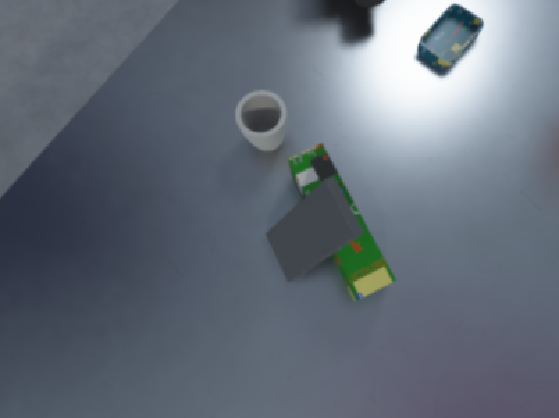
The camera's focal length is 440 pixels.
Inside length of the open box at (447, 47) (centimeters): 6
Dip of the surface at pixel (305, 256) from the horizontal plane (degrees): 53
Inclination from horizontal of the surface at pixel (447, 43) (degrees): 0
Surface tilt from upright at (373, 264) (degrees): 90
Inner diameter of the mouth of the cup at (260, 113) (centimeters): 4
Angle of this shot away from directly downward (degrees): 15
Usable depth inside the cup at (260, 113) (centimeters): 5
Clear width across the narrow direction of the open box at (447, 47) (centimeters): 4
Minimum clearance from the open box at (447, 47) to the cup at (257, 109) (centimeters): 17
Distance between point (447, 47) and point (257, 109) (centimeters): 22
